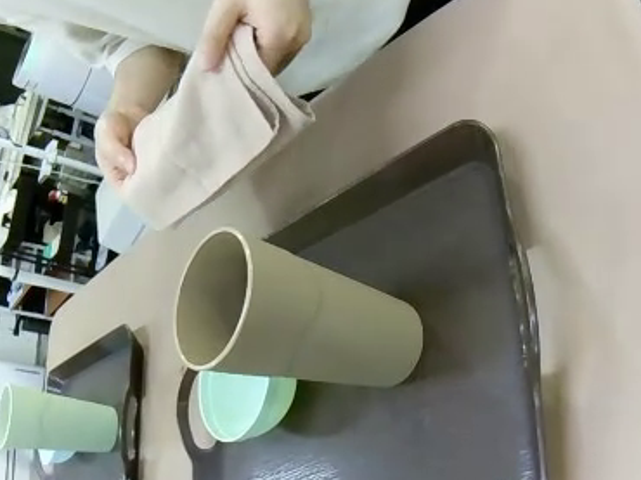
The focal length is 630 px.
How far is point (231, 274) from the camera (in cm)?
40.2
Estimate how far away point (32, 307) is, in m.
3.648
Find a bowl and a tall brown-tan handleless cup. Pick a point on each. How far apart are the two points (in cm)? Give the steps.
Bowl: pixel (241, 408), depth ~ 54.1 cm
Tall brown-tan handleless cup: pixel (260, 309), depth ~ 33.8 cm
Offset in the image plane ~ 8.6 cm
Depth offset = 54.1 - 33.8 = 20.3 cm
Straight-line distance = sqrt(offset in the image plane**2 + depth offset**2) = sqrt(8.6**2 + 20.3**2) = 22.0 cm
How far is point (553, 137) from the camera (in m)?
0.386
